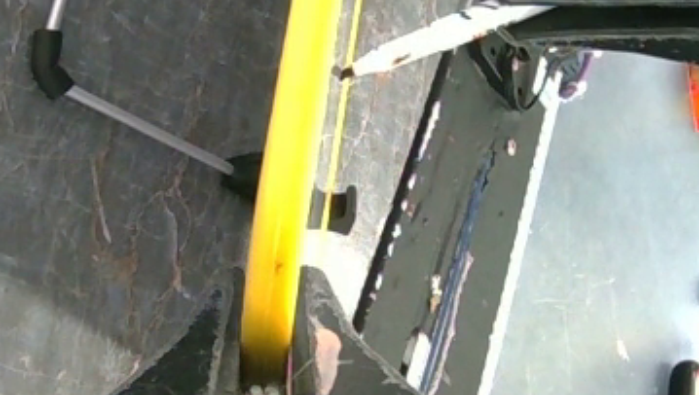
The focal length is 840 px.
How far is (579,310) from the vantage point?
641mm

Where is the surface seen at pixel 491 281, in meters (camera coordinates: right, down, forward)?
(0.088, 0.053, 0.543)

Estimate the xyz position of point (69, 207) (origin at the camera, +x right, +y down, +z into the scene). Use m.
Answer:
(-0.105, 0.004, 0.307)

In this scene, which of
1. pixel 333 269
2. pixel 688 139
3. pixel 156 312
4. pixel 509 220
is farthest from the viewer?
pixel 688 139

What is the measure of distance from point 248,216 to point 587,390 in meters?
0.363

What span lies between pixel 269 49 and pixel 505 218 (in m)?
0.231

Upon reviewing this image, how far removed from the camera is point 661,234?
2.616ft

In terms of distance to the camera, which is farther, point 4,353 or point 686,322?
point 686,322

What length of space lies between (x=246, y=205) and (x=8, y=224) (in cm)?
11.9

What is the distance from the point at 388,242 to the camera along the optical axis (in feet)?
1.531

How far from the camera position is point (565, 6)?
10.48 inches

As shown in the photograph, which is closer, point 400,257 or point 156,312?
point 156,312

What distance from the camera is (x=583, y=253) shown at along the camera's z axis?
65.9cm

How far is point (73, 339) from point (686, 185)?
2.338 feet

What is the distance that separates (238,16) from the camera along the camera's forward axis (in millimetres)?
387

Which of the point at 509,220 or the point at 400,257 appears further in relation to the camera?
the point at 509,220

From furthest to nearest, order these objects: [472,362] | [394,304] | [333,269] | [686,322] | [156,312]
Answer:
[686,322] > [472,362] > [394,304] > [333,269] > [156,312]

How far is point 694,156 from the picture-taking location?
0.897m

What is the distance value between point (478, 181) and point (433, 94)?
6.6 cm

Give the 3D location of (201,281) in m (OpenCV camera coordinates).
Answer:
(-0.064, 0.036, 0.355)

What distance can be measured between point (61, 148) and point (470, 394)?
30.2 cm

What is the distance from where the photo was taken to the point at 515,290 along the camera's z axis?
56.7 cm

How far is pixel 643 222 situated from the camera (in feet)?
2.510
